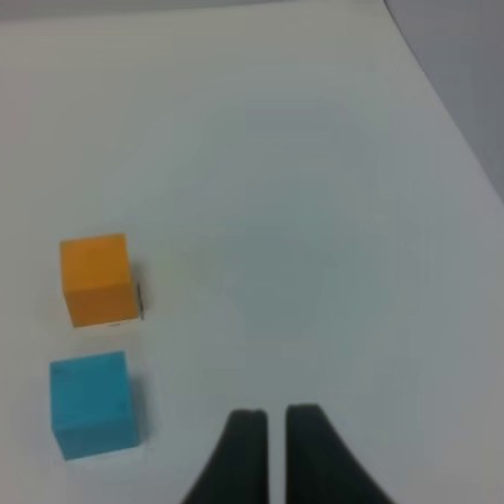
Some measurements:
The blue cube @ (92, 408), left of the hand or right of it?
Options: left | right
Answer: left
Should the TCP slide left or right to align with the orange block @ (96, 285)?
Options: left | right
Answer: left
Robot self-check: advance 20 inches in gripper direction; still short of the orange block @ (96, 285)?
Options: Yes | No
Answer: No
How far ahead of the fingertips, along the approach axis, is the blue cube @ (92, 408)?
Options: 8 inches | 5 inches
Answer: 8 inches
